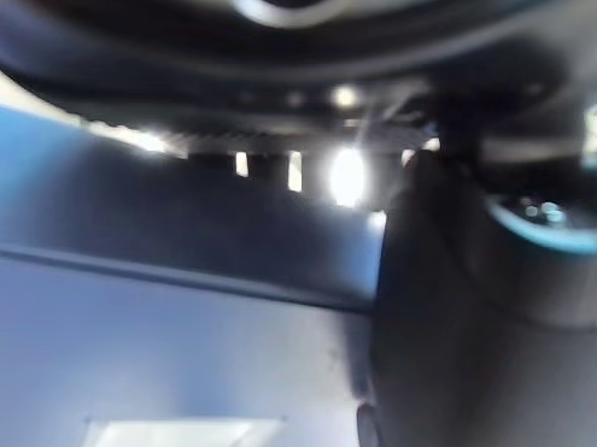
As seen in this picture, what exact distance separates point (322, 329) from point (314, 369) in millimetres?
13

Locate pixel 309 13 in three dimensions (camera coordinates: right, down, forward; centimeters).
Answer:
(0.1, -2.5, 4.3)

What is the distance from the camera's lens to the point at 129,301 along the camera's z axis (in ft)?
0.22

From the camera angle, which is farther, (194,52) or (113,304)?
(113,304)

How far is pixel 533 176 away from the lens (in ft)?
0.17

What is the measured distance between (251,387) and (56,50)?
2.90 inches

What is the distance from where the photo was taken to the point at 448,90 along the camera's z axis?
0.159ft

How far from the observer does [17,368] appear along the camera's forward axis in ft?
0.23

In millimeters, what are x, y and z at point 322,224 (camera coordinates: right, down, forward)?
(6, 1, 87)

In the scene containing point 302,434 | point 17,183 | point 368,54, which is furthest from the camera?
point 302,434

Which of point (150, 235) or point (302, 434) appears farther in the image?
point (302, 434)

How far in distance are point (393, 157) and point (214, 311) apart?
0.05 m

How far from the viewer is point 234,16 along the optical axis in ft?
0.14

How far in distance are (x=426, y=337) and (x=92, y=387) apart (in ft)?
0.22

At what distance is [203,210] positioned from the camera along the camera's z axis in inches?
3.04

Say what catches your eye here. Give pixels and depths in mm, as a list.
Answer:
- blue cover (80, 368): 73 mm

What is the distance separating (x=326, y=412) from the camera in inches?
3.64

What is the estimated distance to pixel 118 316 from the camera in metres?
0.07
